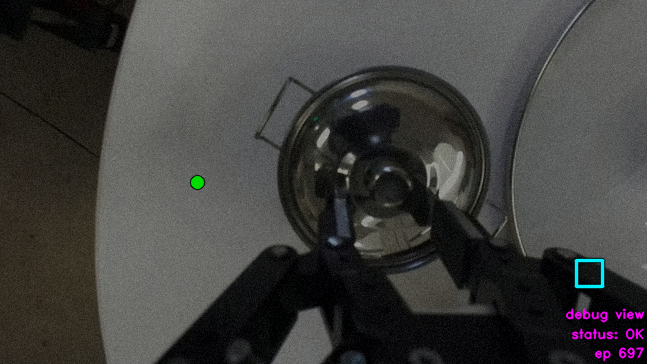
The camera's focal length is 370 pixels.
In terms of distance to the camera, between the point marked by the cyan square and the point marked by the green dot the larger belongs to the point marked by the green dot.
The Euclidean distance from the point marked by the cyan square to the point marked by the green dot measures 18.7 cm.
